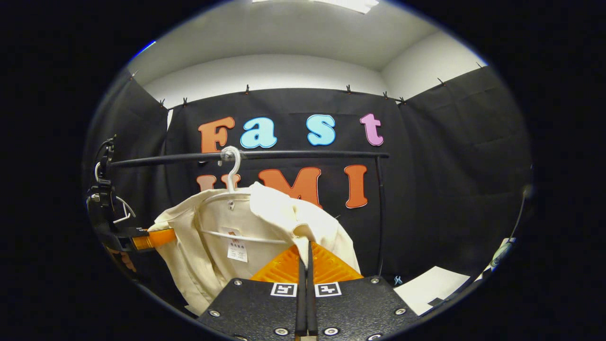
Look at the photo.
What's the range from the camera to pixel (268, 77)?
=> roughly 125.4 cm
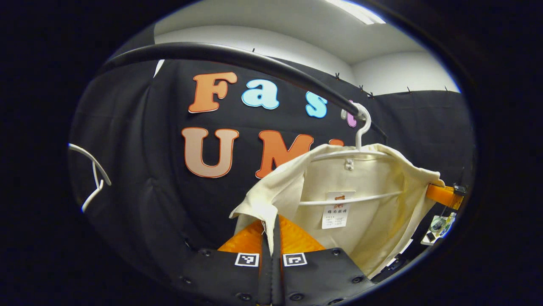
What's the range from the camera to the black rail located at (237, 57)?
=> roughly 8.2 cm
